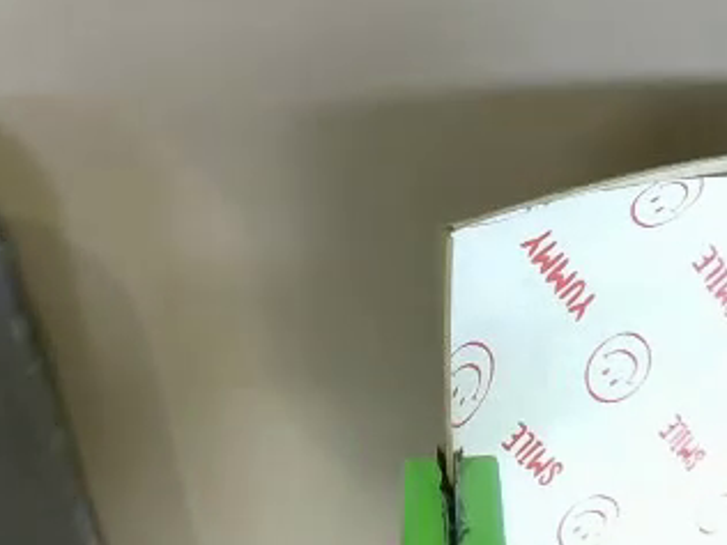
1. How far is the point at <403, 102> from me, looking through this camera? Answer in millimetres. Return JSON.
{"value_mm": 191}
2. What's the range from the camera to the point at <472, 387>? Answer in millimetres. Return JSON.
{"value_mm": 153}
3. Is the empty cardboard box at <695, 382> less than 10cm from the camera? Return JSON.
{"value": false}
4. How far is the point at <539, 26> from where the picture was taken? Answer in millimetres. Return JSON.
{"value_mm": 185}
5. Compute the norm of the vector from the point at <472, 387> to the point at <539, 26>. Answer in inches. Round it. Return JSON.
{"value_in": 3}
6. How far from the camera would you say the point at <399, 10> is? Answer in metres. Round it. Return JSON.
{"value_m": 0.18}
